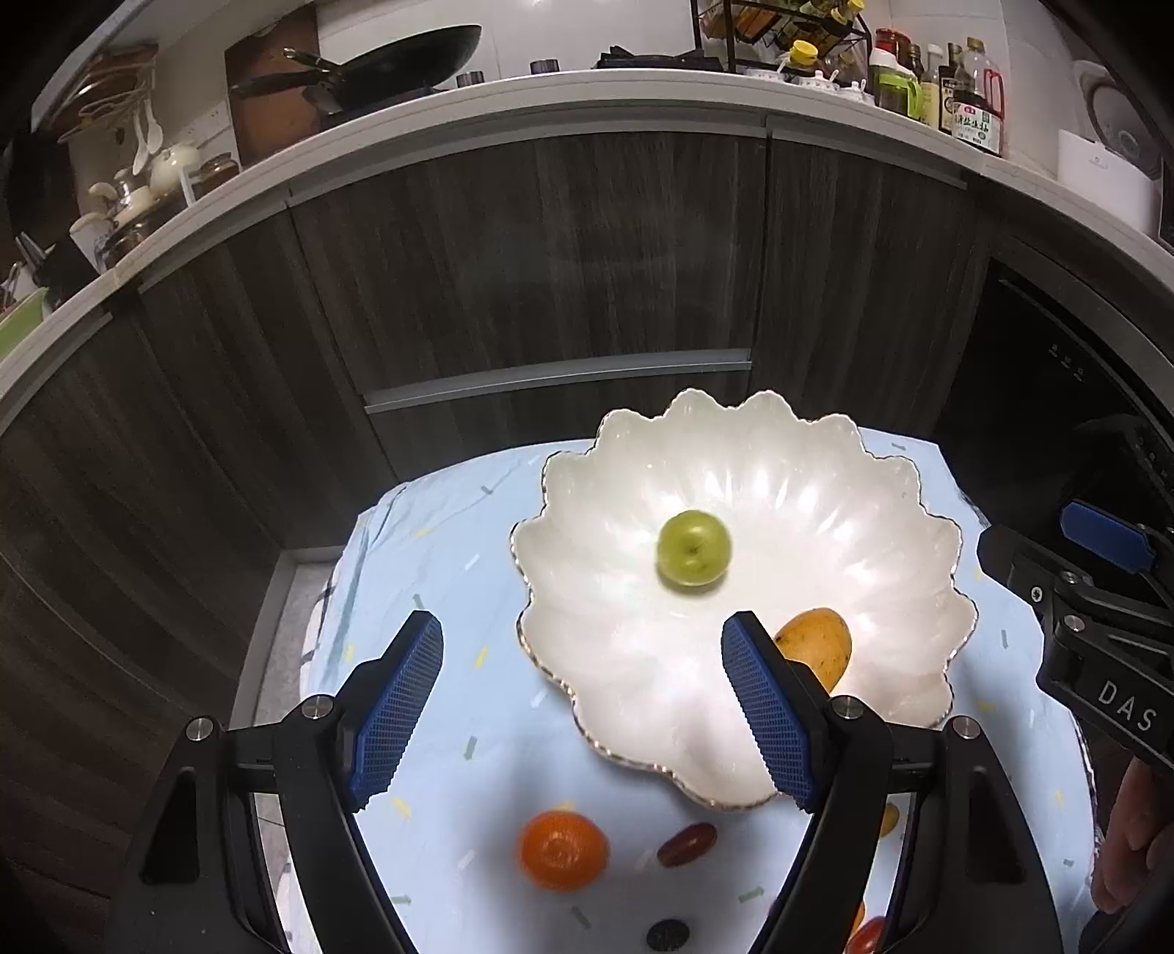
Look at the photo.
Against the orange fruit at (564,849), in depth from the camera, the white scalloped bowl at (829,525) is farther.
Carrying the light blue confetti-print cloth at (495,753) to the green apple means a horizontal move to the right in the frame.
the green apple is the destination; in depth from the camera, the orange fruit at (564,849) goes farther
For the orange fruit at (564,849) to end up where the light blue confetti-print cloth at (495,753) is, the camera-frame move is 1.6 in to the left, 0.7 in up and 2.5 in forward.
Relative to the white scalloped bowl at (829,525), the orange fruit at (564,849) is on the left in the image.
Considering only the image's vertical axis, the way the white scalloped bowl at (829,525) lies from the orange fruit at (564,849) is up.
For the light blue confetti-print cloth at (495,753) versus the green apple in the camera frame, the vertical direction is down.
